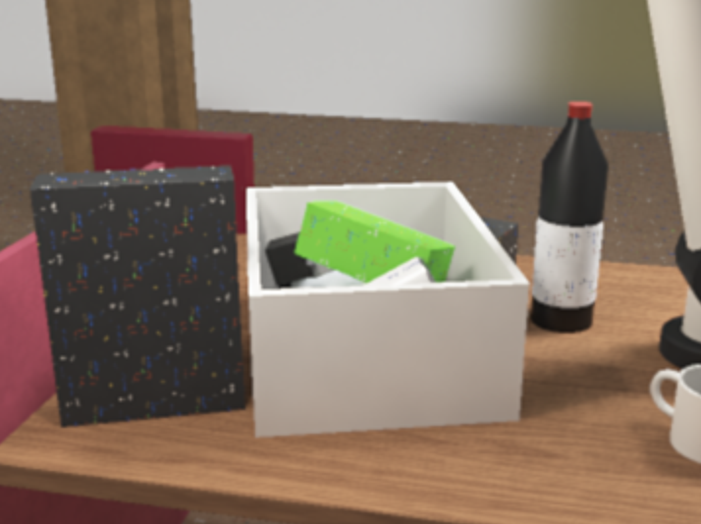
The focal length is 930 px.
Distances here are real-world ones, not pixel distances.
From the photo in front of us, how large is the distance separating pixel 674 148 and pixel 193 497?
2.257 ft

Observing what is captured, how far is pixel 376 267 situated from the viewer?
3.792ft

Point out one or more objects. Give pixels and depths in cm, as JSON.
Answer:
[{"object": "bottle", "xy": [570, 226], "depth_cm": 122.3}, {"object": "box", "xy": [140, 293], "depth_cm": 101.0}, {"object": "cube", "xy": [287, 262], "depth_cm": 129.7}]

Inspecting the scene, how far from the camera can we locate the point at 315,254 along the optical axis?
120.5 cm

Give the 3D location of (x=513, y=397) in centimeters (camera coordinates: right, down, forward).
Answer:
(18.5, 15.4, 104.6)

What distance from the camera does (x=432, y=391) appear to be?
1.03 metres

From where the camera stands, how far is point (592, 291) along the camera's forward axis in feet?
4.16

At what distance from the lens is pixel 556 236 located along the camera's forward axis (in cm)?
123.5

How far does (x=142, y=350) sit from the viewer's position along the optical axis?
1.03 metres

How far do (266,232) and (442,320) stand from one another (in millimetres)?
430

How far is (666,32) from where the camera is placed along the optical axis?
1049mm

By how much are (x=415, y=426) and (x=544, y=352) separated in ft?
0.87

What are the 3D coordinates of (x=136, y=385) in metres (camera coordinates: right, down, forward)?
(-0.239, 0.139, 1.047)

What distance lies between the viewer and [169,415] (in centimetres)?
106.7
